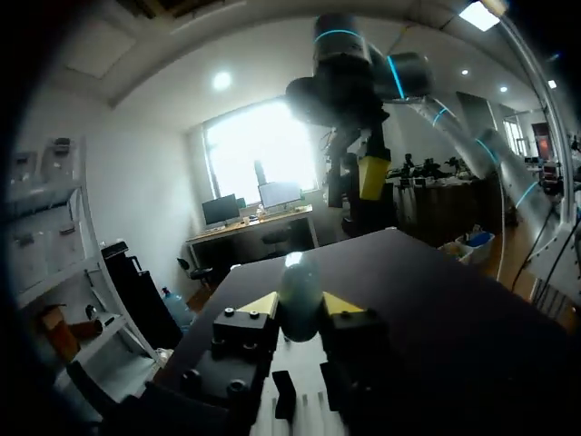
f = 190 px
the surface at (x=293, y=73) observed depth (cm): 191
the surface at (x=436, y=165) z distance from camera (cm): 152
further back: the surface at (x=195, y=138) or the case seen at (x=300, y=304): surface at (x=195, y=138)
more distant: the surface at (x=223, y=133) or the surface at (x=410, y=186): surface at (x=223, y=133)
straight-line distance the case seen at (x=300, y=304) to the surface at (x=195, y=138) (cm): 331
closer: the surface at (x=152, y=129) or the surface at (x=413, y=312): surface at (x=413, y=312)
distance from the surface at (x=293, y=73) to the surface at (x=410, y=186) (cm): 202
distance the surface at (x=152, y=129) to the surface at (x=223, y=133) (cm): 116
